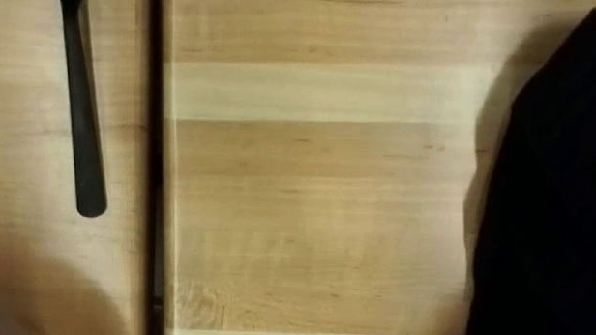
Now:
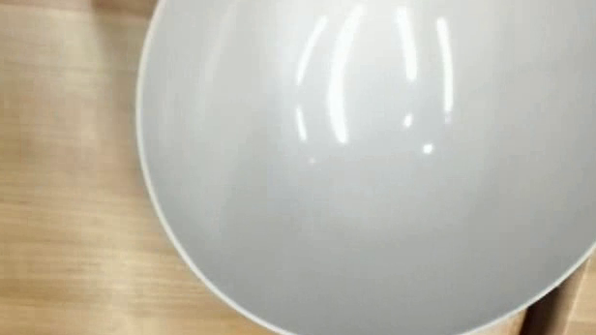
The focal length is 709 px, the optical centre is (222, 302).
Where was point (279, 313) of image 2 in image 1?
out of view
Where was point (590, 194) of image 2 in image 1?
out of view
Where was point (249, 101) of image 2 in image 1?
out of view
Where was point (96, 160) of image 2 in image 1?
out of view
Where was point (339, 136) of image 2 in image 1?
out of view
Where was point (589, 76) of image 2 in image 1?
out of view
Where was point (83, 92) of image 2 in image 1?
out of view
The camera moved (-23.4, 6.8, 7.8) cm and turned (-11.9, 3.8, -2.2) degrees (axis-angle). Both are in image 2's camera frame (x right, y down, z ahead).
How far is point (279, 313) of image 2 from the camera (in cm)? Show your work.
Match in image 1: out of view, so can't triangulate
Estimated depth ≈ 27.9 cm
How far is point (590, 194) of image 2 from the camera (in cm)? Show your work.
Match in image 1: out of view, so can't triangulate
Estimated depth ≈ 26.4 cm
